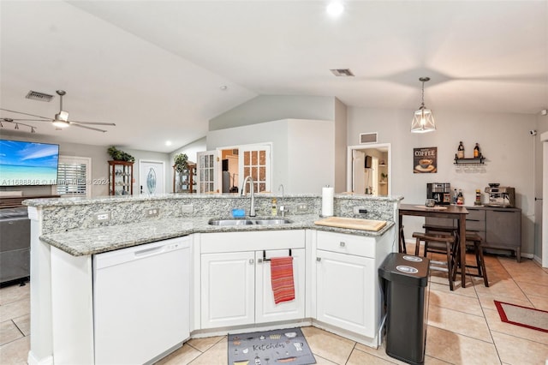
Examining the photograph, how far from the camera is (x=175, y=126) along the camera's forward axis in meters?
6.99

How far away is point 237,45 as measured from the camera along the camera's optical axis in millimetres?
3223

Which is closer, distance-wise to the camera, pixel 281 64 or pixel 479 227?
pixel 281 64

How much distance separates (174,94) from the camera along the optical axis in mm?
5145

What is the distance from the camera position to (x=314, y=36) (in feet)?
8.96

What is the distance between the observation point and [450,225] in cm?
465

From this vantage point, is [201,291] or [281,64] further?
[281,64]

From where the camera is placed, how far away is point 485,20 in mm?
2086

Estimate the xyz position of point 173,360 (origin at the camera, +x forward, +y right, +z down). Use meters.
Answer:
(1.85, -0.69, 1.22)

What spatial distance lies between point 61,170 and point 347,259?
7788 millimetres

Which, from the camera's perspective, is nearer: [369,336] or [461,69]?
[369,336]

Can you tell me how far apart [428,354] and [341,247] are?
0.98 meters

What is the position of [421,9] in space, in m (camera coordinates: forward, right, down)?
(2.09, 1.15, -1.34)

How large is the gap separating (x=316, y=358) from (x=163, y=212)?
170 cm

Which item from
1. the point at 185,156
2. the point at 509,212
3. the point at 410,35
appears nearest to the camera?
the point at 410,35

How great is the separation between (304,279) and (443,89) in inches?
134

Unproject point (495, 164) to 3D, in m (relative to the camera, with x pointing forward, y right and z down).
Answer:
(4.56, 3.76, -0.30)

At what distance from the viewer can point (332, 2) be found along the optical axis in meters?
2.15

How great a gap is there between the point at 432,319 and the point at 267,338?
155 centimetres

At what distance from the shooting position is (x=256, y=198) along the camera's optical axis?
9.00 ft

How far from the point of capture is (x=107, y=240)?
1.60 m

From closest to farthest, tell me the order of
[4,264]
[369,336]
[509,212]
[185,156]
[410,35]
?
[369,336], [410,35], [4,264], [509,212], [185,156]

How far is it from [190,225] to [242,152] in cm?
347
